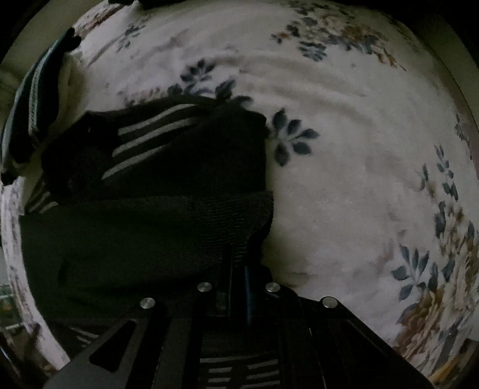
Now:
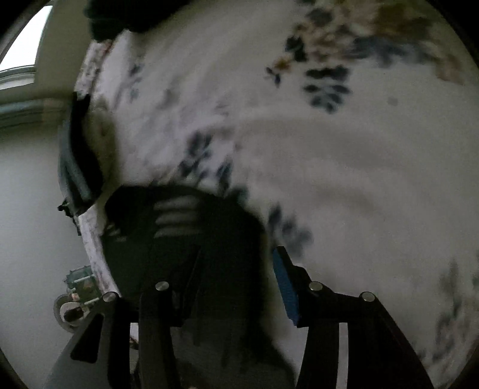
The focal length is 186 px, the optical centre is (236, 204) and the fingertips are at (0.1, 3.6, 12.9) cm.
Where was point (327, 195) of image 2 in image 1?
[321, 105]
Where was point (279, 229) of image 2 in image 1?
[284, 131]
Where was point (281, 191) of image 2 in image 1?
[284, 100]
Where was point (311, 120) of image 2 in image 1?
[304, 63]
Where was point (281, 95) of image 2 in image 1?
[282, 48]
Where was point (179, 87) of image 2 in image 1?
[185, 37]
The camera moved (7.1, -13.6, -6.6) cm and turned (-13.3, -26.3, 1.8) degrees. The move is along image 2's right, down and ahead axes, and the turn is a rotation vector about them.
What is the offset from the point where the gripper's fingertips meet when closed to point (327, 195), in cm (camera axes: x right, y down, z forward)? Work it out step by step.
Same point in image 1: (321, 105)
Lens distortion: too large to triangulate
Depth by eye ≈ 14.8 cm
Right of the camera ≈ 7.9 cm
Down from the camera ≈ -0.7 cm
Offset = (right, down, depth) - fingertips = (7.9, -0.7, 14.8) - (0.1, 3.6, 12.9) = (7.8, -4.3, 1.9) cm
Is that point where the fingertips would close? no
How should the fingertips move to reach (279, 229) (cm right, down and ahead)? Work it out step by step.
Same point in image 1: (284, 131)
Lens distortion: small
Corrected for the turn = (284, 131) rotated by (13.3, 26.3, -1.8) degrees = (412, 36)
Parallax in y = 36 - 229 = -193 px
Pixels from centre = 36 - 204 = -168 px
Depth = (focal length × move down - pixels from centre × move ahead) / parallax = (186 × (-13.6) - (-168) × (-6.6)) / (-193) = (-2529.6 - 1108.8) / (-193) = -3638.4 / (-193) = 18.9 cm
Right of the camera ≈ 4.5 cm
Down from the camera ≈ 2.7 cm
Offset = (right, down, depth) - fingertips = (4.5, 2.7, 18.9) - (0.1, 3.6, 12.9) = (4.4, -0.9, 6.0) cm
Is that point where the fingertips would close? no
